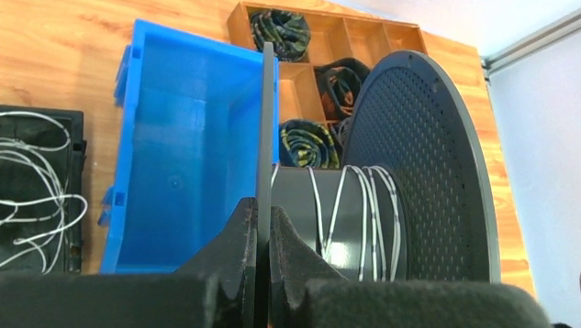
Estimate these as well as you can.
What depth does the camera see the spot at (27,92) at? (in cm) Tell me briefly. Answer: Seen from the camera, the spot at (27,92) lies at a depth of 39.4 centimetres.
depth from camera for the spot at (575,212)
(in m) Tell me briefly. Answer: From the lens, the spot at (575,212) is about 0.768 metres away.
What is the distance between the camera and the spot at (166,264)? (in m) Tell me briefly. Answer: The estimated depth of the spot at (166,264) from the camera is 0.420 metres.
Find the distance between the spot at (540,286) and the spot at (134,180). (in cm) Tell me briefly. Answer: distance from the spot at (540,286) to the spot at (134,180) is roughly 79.6 centimetres
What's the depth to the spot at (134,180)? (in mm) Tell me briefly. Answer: Looking through the camera, the spot at (134,180) is about 424 millimetres away.
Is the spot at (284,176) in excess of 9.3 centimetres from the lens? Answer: Yes
